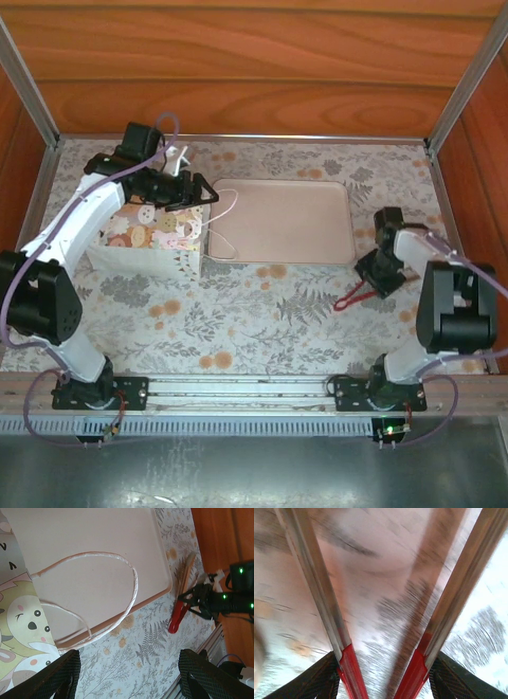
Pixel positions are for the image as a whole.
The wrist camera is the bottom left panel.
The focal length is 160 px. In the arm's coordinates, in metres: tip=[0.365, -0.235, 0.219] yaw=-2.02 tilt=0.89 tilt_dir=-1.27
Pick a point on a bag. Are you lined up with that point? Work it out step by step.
Bag: pixel (18, 623)
Where the gripper would land if lowered straight down: (45, 633)
Offset right in the picture ≈ -0.050 m
Offset up in the picture ≈ 0.019 m
Picture right, in the arm's axes = (cos(yaw), sin(yaw)) = (cos(-2.02), sin(-2.02)) = (-0.434, -0.901)
Picture up, in the arm's axes = (-sin(yaw), cos(yaw)) = (0.901, -0.434)
Move = offset right × picture right + offset up × picture up = -0.050 × (-0.434, -0.901) + 0.019 × (0.901, -0.434) = (0.039, 0.037) m
Goal = tip + move = (0.365, -0.235) + (0.039, 0.037) = (0.404, -0.198) m
Length of the move = √(0.039² + 0.037²) = 0.054 m
Lined up (within 0.02 m)? 0.054 ≥ 0.02, so no
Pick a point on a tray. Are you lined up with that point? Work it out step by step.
Tray: pixel (99, 536)
Where the gripper would land if lowered straight down: (45, 633)
Offset right in the picture ≈ 0.095 m
Offset up in the picture ≈ 0.198 m
Picture right, in the arm's axes = (cos(yaw), sin(yaw)) = (cos(-2.02), sin(-2.02)) = (-0.434, -0.901)
Picture up, in the arm's axes = (-sin(yaw), cos(yaw)) = (0.901, -0.434)
Move = offset right × picture right + offset up × picture up = 0.095 × (-0.434, -0.901) + 0.198 × (0.901, -0.434) = (0.137, -0.172) m
Goal = tip + move = (0.365, -0.235) + (0.137, -0.172) = (0.502, -0.407) m
Length of the move = √(0.137² + (-0.172)²) = 0.220 m
Lined up (within 0.02 m)? 0.220 ≥ 0.02, so no
